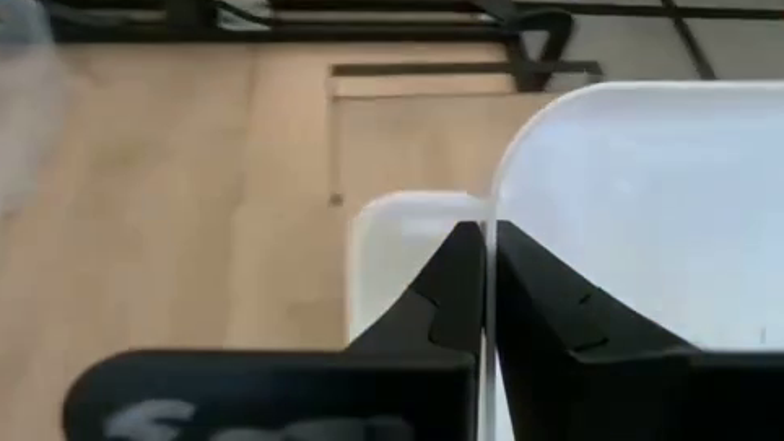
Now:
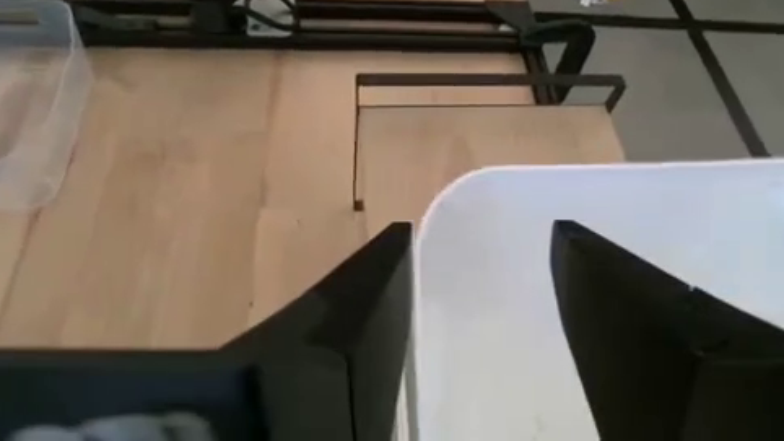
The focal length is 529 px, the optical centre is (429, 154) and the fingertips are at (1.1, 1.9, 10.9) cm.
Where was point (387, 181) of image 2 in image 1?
[363, 174]
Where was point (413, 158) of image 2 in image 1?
[389, 151]
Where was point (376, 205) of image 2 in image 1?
[352, 199]
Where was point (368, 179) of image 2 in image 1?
[343, 173]
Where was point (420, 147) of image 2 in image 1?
[396, 138]
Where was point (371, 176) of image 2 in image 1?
[346, 170]
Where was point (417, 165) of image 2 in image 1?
[393, 157]
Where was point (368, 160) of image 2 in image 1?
[344, 153]
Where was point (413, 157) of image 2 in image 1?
[389, 149]
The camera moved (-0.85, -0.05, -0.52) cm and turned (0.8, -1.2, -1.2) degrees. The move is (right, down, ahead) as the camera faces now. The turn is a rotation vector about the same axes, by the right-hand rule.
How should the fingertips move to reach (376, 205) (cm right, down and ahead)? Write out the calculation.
Match in image 1: (352, 199)
Lens distortion: small
Without the rotation = (352, 199) rotated by (-0.8, 1.2, 1.2) degrees = (362, 205)
Disparity in x = 362 − 376 = -14 px
Pixels from centre = 362 − 429 = -67 px
Depth = (focal length × move right − pixels from centre × move ahead) ÷ disparity = (529 × (-0.85) − (-67) × (-0.52)) ÷ (-14) = (-449.65 − 34.84) ÷ (-14) = -484.49 ÷ (-14) = 34.6 cm
Right of the camera = (x − centre x) × depth ÷ focal length = (376 − 429) × 34.6 ÷ 529 = -3.5 cm
Down from the camera = (y − centre y) × depth ÷ focal length = (205 − 154) × 34.6 ÷ 529 = 3.3 cm
From the fingertips = (right, down, depth) − fingertips = (-3.5, 3.3, 34.6) − (1.1, 1.9, 10.9) = (-4.6, 1.4, 23.7) cm
Is that point where the fingertips would close? no
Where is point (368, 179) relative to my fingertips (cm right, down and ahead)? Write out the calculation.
Match in image 1: (343, 173)
Lens distortion: small
Without the rotation = (343, 173) rotated by (-0.8, 1.2, 1.2) degrees = (354, 179)
Disparity in x = 354 − 368 = -14 px
Pixels from centre = 354 − 429 = -75 px
Depth = (focal length × move right − pixels from centre × move ahead) ÷ disparity = (529 × (-0.85) − (-75) × (-0.52)) ÷ (-14) = (-449.65 − 39) ÷ (-14) = -488.65 ÷ (-14) = 34.9 cm
Right of the camera = (x − centre x) × depth ÷ focal length = (368 − 429) × 34.9 ÷ 529 = -4.0 cm
Down from the camera = (y − centre y) × depth ÷ focal length = (179 − 154) × 34.9 ÷ 529 = 1.6 cm
From the fingertips = (right, down, depth) − fingertips = (-4.0, 1.6, 34.9) − (1.1, 1.9, 10.9) = (-5.1, -0.3, 24.0) cm
Is that point where the fingertips would close? no
